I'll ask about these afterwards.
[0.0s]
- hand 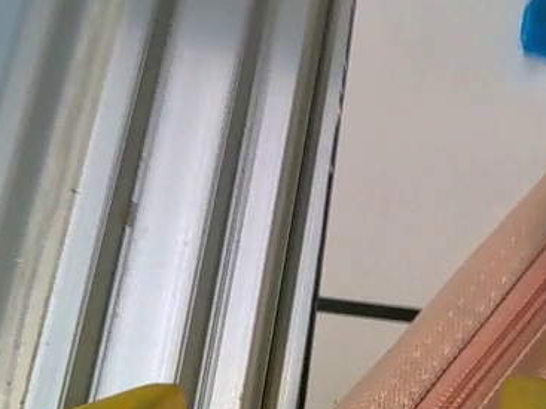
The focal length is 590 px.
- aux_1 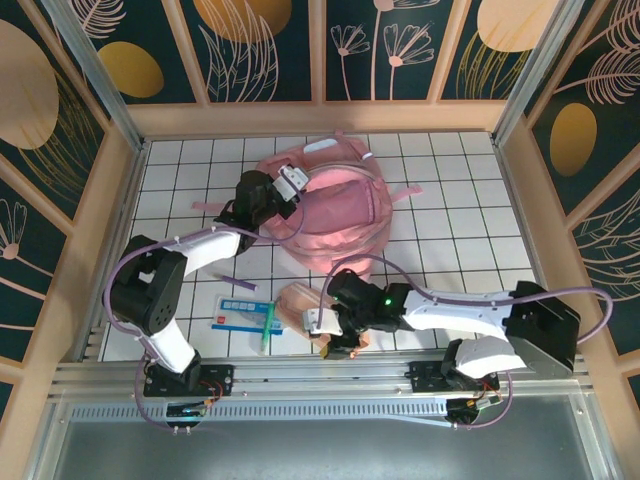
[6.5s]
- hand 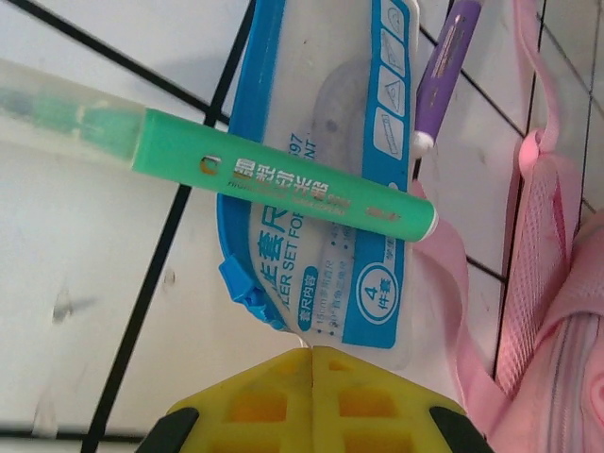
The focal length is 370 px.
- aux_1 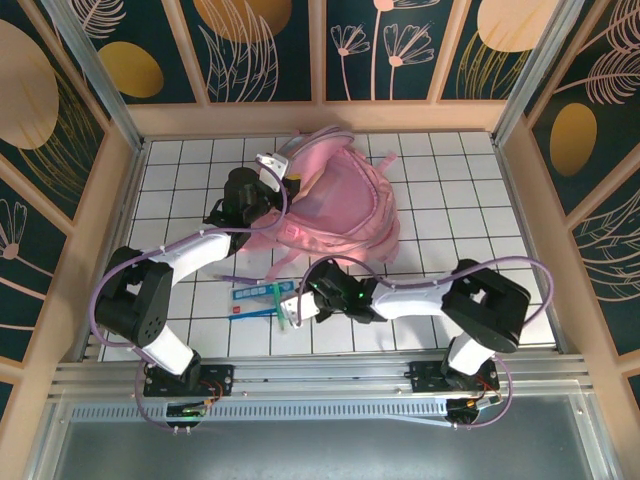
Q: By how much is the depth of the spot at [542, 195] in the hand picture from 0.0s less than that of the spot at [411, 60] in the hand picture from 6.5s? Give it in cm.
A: 3.6
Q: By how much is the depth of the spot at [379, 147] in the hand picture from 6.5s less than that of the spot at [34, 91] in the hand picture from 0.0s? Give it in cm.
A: 4.0
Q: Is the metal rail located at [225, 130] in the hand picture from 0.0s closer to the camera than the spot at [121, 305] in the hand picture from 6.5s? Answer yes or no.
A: No
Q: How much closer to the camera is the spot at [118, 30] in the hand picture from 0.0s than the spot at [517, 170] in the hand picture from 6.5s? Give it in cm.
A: 5.7
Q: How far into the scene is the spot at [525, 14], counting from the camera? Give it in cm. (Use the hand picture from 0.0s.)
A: 15.7
